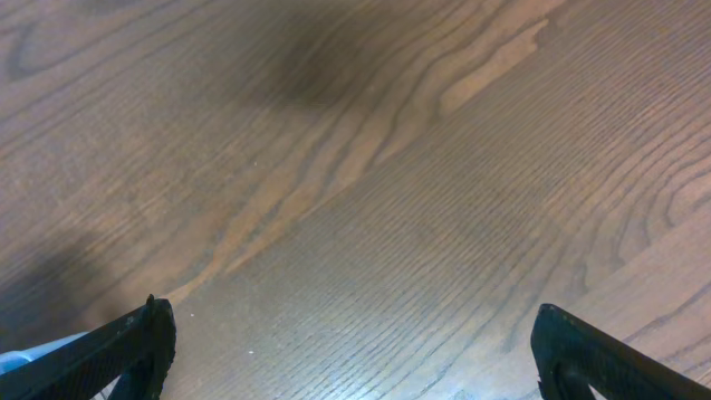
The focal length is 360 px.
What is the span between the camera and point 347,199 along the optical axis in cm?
29.5

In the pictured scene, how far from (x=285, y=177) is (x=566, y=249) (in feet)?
0.76

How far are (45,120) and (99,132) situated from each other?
51 mm

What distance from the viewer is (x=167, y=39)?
31.2cm

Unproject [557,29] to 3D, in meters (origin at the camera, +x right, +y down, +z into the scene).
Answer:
(0.171, -0.144, 0.304)

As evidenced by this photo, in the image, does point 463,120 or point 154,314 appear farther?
point 463,120

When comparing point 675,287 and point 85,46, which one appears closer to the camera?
point 675,287

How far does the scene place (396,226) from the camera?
0.29m

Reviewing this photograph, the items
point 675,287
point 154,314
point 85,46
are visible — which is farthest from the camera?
point 85,46

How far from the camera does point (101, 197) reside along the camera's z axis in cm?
30.0

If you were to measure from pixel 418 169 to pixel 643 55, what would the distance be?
21.2cm

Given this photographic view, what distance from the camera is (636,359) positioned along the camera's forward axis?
0.07 meters

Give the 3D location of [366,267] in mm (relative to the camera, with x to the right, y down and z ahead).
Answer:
(9, 54, 289)

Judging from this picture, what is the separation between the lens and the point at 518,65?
11.89 inches

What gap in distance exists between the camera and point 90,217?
29.9cm

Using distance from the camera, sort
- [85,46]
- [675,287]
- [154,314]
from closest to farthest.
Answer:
[154,314] < [675,287] < [85,46]

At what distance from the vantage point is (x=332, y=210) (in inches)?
11.57

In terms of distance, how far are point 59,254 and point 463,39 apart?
0.38 metres

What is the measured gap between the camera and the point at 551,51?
0.30m

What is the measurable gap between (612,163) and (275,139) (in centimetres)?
27.6

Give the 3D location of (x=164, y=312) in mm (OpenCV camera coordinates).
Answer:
(-49, 29, 92)

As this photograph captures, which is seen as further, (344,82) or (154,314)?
(344,82)

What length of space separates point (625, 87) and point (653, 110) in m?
0.03
